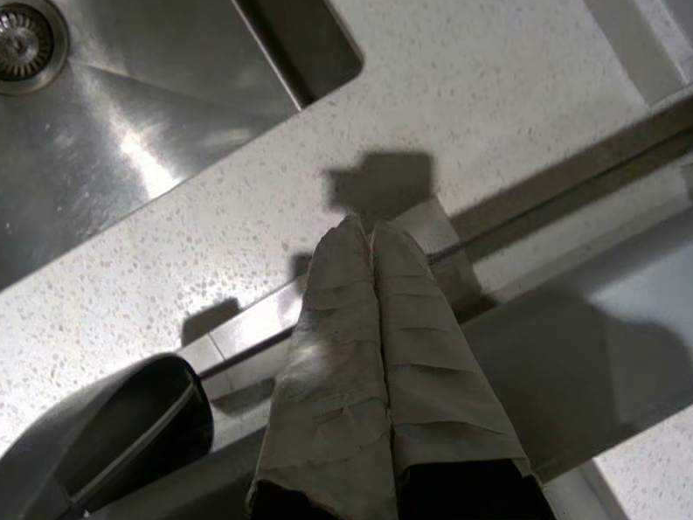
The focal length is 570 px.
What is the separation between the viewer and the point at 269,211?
0.397 m

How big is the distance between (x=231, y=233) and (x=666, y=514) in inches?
14.44

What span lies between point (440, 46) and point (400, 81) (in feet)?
0.123

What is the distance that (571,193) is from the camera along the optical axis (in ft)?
1.313

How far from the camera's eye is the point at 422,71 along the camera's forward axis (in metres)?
0.408

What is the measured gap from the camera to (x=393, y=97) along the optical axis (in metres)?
0.407

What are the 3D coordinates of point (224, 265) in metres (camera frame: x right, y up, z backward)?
(-0.086, -0.004, -0.394)

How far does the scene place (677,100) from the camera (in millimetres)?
395

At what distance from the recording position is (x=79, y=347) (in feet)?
1.271

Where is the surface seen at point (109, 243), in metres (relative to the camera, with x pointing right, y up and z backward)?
(-0.166, 0.011, -0.389)

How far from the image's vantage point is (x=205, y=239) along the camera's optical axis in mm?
394

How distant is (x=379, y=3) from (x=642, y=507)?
0.403 metres

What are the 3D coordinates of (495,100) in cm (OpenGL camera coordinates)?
(10.3, 11.2, -40.9)

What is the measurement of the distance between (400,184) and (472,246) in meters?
0.066

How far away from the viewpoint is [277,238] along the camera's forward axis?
39.7 centimetres

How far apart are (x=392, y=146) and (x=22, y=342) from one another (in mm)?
295

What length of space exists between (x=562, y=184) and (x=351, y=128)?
0.492 ft

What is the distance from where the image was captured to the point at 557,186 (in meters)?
0.402
